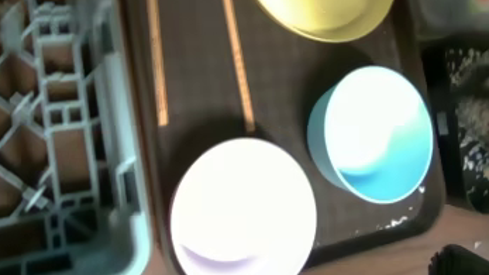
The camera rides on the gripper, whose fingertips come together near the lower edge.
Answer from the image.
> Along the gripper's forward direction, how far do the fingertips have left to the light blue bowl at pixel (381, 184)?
11.0 inches
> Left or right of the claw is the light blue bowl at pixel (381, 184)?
right
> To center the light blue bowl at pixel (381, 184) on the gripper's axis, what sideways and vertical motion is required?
right 6.4 inches, down 6.9 inches
